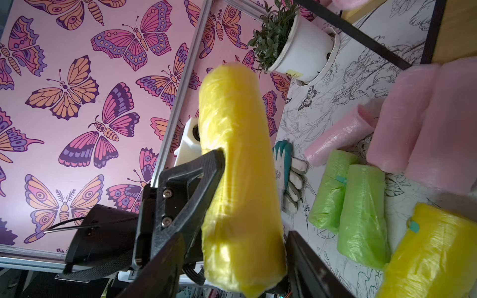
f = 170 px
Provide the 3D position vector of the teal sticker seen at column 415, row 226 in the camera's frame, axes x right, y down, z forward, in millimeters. (210, 87, 194)
